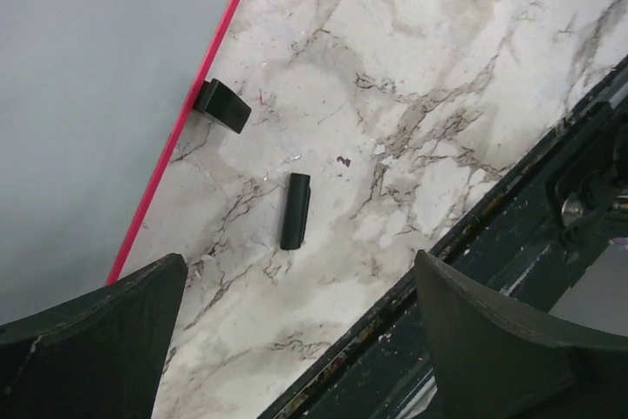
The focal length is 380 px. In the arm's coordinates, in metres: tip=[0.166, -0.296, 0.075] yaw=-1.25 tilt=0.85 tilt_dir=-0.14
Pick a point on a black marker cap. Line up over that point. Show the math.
Black marker cap: pixel (296, 210)
Spot straight below the gripper: (249, 235)
Offset right in the image ≈ 0.023 m
Offset up in the image ≈ 0.013 m
Image right, in the arm's axes = (cos(yaw), sin(yaw)) = (cos(-1.25), sin(-1.25)) = (0.315, -0.949)
Image up, in the arm's axes = (-sin(yaw), cos(yaw)) = (0.949, 0.315)
Move = offset right * image right + offset up * image up = 0.023 * (0.315, -0.949) + 0.013 * (0.949, 0.315) = (0.020, -0.018) m
Target = tip + move = (0.166, -0.296) + (0.020, -0.018) = (0.186, -0.314) m
Length of the move = sqrt(0.020^2 + (-0.018)^2) = 0.027 m
Lined up already (within 0.02 m)? 0.027 >= 0.02, so no
